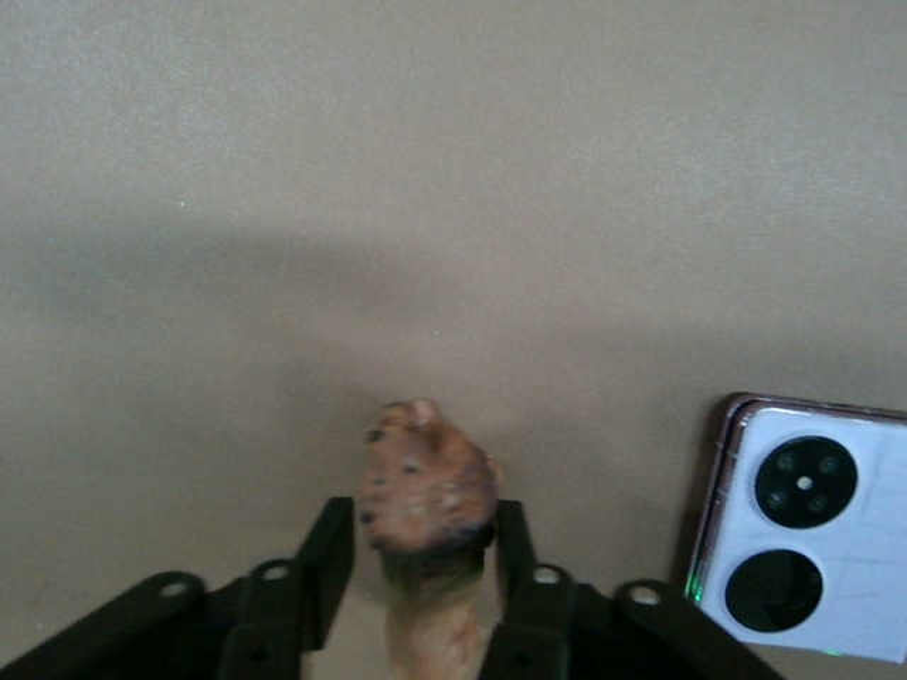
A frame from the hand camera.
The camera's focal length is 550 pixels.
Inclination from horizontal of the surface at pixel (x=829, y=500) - 2 deg
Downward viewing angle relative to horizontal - 79 deg
